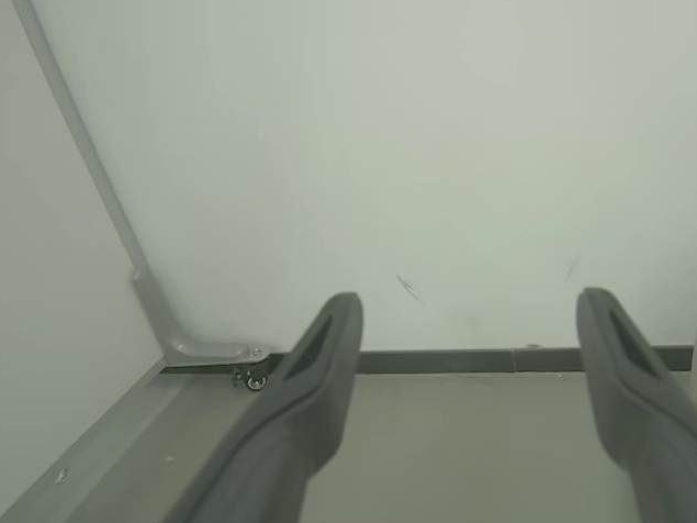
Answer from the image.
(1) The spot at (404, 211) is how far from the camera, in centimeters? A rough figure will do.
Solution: Somewhere near 85 centimeters.
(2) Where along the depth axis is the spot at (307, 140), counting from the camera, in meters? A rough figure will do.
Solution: The spot at (307, 140) sits about 0.85 meters away.
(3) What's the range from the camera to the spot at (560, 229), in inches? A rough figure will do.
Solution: Estimated at 30 inches.
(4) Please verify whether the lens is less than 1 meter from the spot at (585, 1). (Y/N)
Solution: Y
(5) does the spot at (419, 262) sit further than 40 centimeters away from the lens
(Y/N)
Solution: Y
